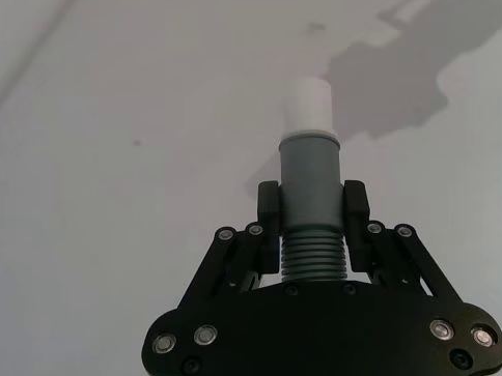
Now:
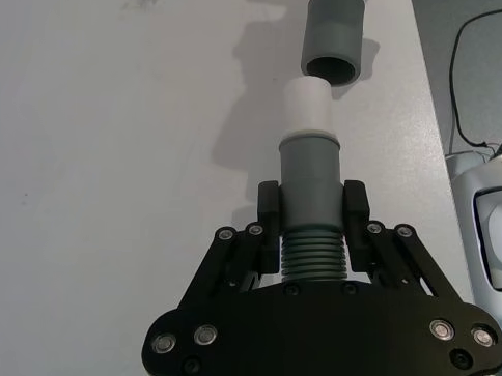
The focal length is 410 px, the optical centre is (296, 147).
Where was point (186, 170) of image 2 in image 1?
hidden
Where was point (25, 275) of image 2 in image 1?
[202, 250]
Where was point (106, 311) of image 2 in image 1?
hidden
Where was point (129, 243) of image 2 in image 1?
hidden
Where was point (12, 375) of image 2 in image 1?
hidden
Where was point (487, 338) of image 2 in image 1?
on the gripper
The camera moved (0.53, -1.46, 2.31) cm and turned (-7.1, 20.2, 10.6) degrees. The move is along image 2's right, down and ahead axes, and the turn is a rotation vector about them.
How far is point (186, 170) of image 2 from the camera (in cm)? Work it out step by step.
Match in image 1: hidden, so can't triangulate
Depth by eye ≈ 26.4 cm
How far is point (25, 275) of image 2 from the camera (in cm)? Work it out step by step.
Match in image 1: (202, 250)
Lens distortion: small
Without the rotation = (202, 250) rotated by (7.1, -20.2, -10.6) degrees = (55, 240)
Parallax in y = 240 − 275 = -35 px
Pixels from centre = 240 − 147 = 93 px
Depth = (focal length × move down − pixels from centre × move ahead) ÷ parallax = (410 × (-1.46) − 93 × 2.31) ÷ (-35) = (-598.6 − 214.83) ÷ (-35) = -813.43 ÷ (-35) = 23.2 cm
